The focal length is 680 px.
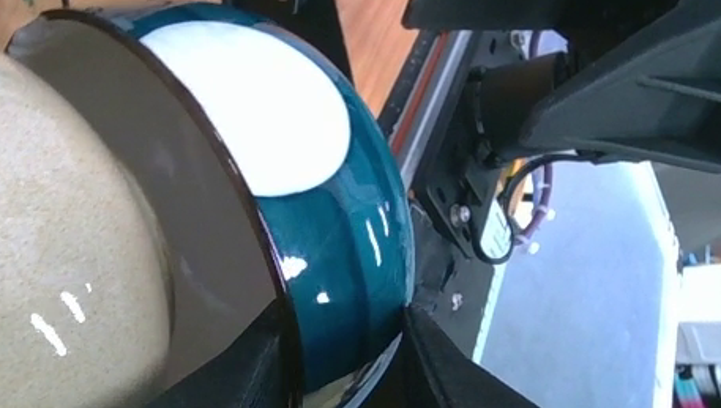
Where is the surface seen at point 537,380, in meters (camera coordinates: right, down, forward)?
(0.130, 0.130, 0.499)

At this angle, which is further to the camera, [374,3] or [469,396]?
[374,3]

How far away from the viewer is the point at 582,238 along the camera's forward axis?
24.44 inches

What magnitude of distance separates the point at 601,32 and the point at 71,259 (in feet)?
0.741

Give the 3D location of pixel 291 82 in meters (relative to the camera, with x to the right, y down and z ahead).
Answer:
(-0.013, -0.023, 0.128)

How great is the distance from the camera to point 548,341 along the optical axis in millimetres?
527

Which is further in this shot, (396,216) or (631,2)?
(631,2)

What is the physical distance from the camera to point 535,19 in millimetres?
264

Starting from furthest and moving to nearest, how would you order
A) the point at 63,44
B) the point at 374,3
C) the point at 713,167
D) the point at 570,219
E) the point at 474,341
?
the point at 570,219 → the point at 474,341 → the point at 374,3 → the point at 713,167 → the point at 63,44

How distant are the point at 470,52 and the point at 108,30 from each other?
0.362m

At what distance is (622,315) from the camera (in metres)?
0.691

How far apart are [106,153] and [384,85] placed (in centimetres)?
29.1

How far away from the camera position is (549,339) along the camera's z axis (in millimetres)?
532

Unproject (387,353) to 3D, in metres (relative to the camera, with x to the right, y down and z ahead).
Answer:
(0.005, 0.031, 0.139)

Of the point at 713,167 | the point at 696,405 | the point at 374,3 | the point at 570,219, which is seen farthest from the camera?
the point at 696,405

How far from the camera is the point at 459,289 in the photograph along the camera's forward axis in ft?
1.362

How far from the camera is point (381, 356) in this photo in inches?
5.41

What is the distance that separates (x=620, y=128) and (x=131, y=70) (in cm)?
14.8

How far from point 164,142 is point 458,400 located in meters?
0.061

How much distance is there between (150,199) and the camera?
4.30 inches

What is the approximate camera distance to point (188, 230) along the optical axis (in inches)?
4.29

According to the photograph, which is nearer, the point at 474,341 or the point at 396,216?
the point at 396,216

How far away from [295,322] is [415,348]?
0.068 feet
